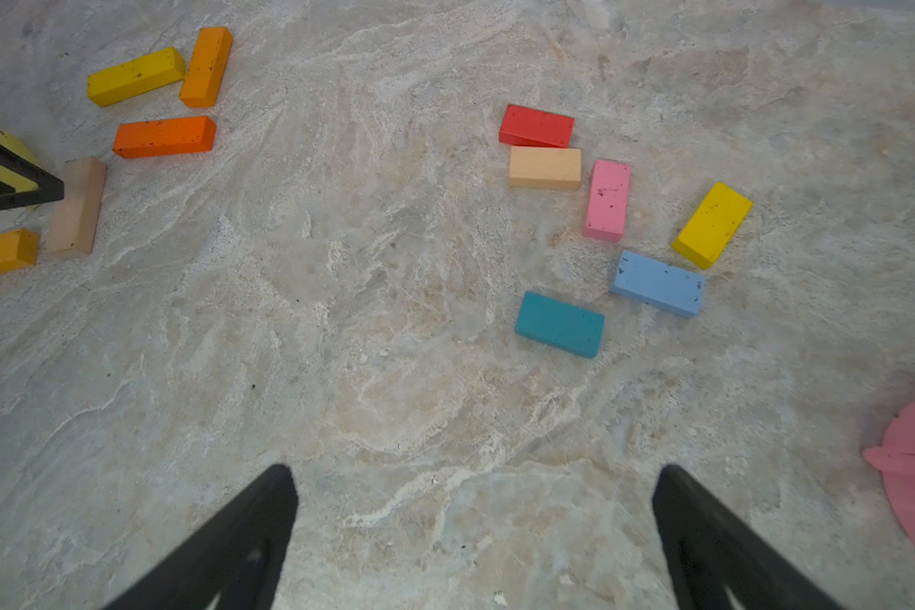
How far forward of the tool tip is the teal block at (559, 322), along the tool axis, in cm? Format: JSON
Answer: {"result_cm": 17}
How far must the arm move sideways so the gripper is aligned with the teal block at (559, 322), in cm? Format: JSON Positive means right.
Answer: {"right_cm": 6}
